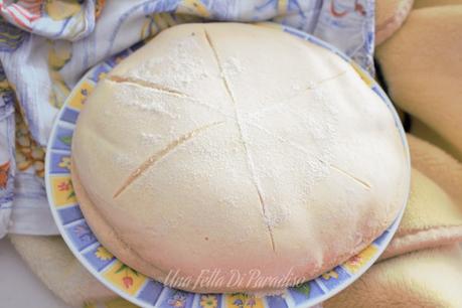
Q: how far away is the round bread dough seen at [238, 159] from the camera in this shot
Use m. Reply in plain English.
A: That's 0.542 m.
Q: What's the z-distance of point [416, 188] from the camera? Use m. Reply in plain English.
A: 0.626 m or so.
Q: Which object lies further away from the lens, point [447, 130] or point [189, 167]? Reply in plain English.
A: Point [447, 130].
Q: Quick one: depth of point [104, 104]? Use m. Reply in plain English.
A: Somewhere near 0.574 m.
